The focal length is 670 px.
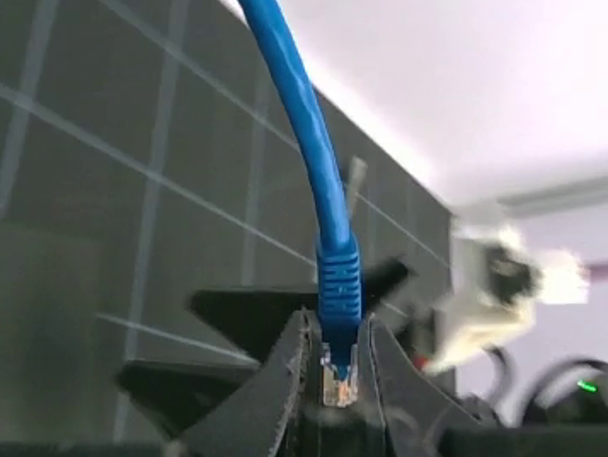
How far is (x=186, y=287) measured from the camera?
48.8 cm

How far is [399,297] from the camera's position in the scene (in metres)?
0.782

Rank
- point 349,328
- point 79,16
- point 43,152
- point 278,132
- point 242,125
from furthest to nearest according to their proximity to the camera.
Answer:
point 278,132 > point 242,125 > point 79,16 > point 43,152 > point 349,328

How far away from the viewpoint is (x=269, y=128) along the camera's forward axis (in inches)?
24.53

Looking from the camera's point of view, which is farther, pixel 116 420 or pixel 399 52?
pixel 399 52

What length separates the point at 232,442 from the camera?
7.8 cm

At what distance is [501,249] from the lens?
0.270 m

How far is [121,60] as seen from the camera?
1.571ft

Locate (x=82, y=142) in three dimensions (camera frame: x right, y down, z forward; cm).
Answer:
(-14.0, -5.4, 43.6)

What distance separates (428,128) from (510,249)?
0.551 metres

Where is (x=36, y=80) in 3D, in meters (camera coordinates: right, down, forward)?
(-0.160, -0.088, 0.415)

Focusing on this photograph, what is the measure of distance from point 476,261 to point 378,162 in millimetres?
545

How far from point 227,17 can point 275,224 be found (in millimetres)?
186

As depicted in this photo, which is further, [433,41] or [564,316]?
[564,316]

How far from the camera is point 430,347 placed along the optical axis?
28.8cm

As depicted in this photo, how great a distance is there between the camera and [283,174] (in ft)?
2.058

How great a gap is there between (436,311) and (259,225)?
0.296m
